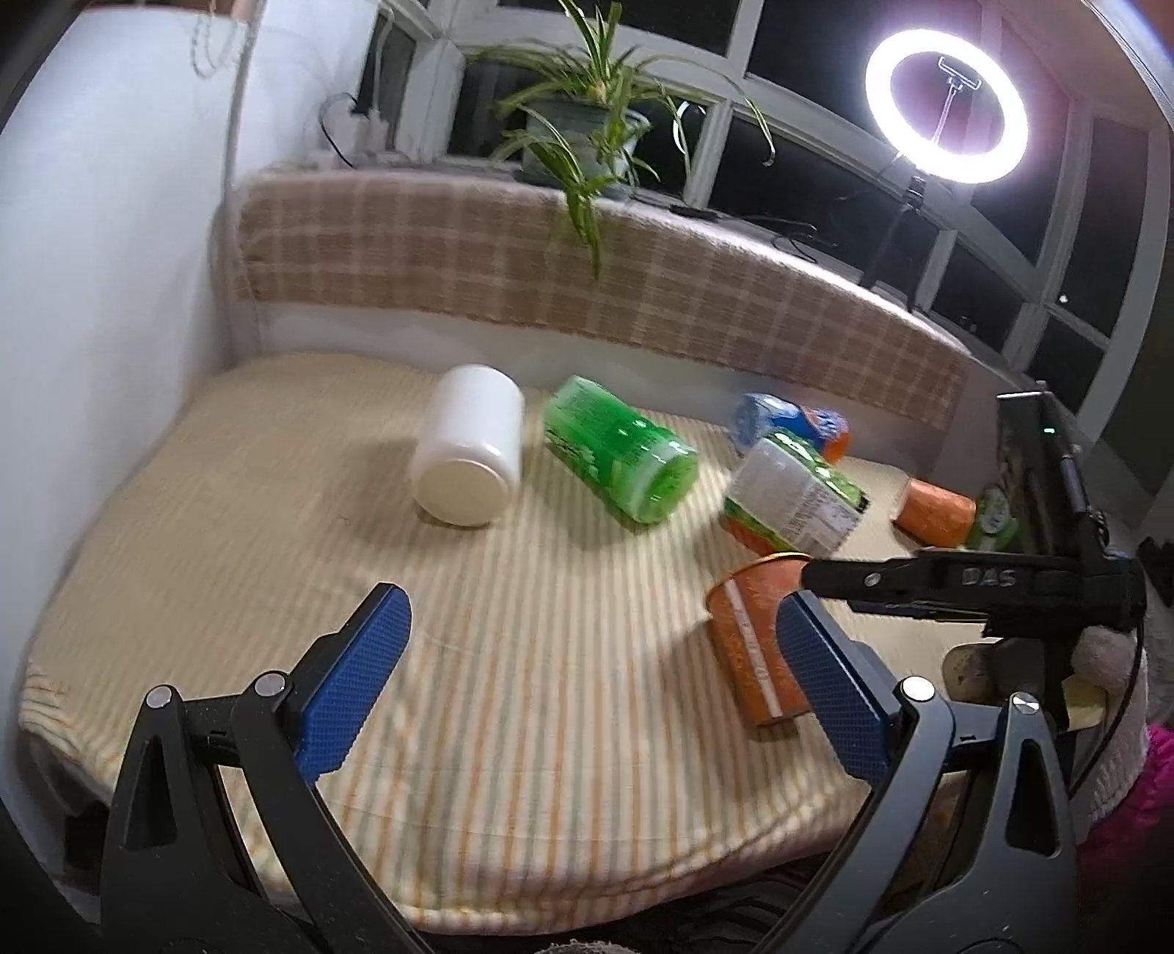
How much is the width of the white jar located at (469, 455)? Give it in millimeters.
63 millimeters.
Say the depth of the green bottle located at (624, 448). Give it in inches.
12.0 inches.
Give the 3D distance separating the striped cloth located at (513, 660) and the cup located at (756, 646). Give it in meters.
0.131 meters.
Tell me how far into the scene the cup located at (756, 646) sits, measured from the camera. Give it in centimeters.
22.3 centimeters.
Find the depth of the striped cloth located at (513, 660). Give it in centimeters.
22.0 centimeters.
